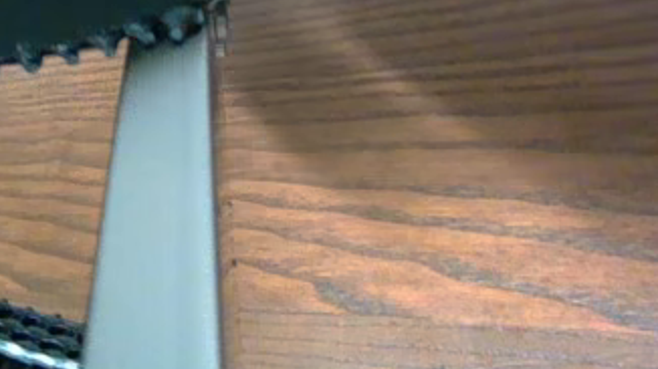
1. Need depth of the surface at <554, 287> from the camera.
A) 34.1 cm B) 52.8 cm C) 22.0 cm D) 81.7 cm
C)
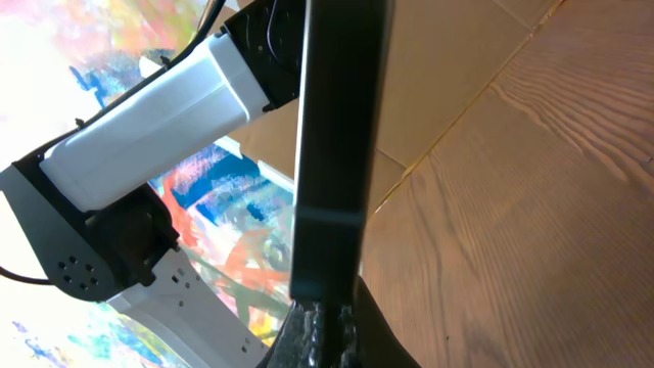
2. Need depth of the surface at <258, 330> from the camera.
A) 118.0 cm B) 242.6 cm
A)
